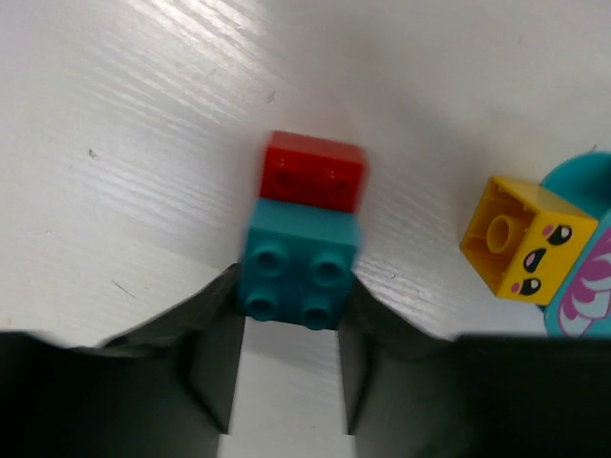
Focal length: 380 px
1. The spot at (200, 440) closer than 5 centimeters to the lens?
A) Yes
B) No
B) No
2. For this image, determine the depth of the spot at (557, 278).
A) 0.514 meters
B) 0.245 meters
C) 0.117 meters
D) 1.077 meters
C) 0.117 meters
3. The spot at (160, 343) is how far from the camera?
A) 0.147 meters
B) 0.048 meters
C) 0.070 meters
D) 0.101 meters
C) 0.070 meters
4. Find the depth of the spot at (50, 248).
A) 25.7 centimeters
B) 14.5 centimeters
B) 14.5 centimeters
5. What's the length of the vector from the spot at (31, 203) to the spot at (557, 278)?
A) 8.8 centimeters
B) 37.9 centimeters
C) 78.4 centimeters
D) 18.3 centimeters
D) 18.3 centimeters
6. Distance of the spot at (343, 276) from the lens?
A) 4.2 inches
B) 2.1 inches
A) 4.2 inches
